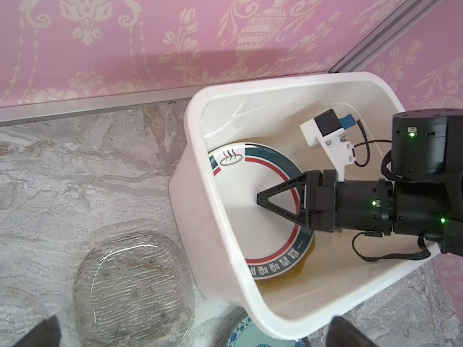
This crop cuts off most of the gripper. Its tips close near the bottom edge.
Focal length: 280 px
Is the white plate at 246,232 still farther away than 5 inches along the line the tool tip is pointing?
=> Yes
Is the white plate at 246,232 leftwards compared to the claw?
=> No
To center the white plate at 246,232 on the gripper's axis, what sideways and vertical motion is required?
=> Right: 3.2 inches; down: 6.6 inches
